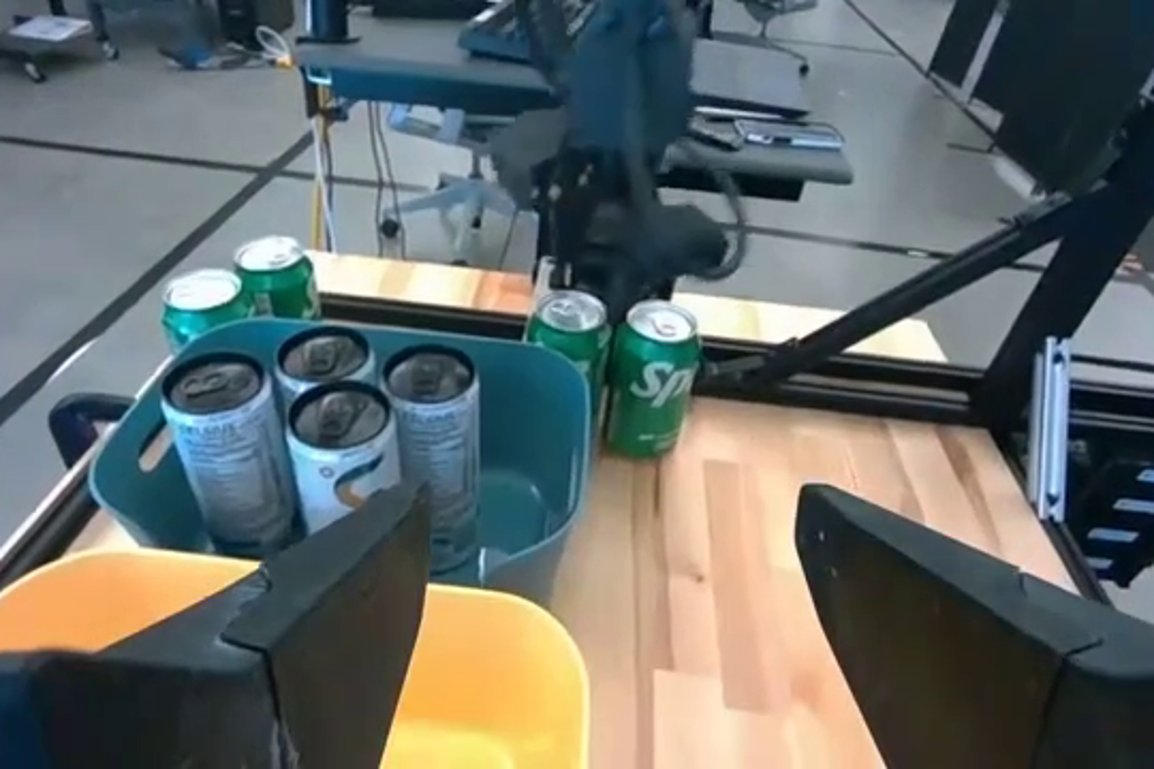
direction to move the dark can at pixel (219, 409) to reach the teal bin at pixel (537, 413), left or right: right
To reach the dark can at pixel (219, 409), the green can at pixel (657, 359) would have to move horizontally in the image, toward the left.
